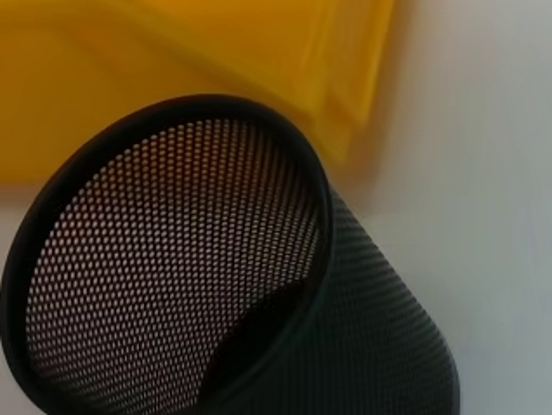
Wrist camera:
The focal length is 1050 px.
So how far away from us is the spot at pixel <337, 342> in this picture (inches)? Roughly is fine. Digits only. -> 9
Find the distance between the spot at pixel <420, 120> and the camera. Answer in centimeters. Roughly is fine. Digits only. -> 35
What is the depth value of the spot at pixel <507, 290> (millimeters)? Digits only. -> 310
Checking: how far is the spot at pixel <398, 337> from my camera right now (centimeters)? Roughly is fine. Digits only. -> 26
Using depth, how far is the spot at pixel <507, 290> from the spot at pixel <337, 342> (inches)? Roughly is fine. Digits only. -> 4
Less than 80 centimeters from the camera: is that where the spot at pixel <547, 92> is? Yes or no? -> Yes.
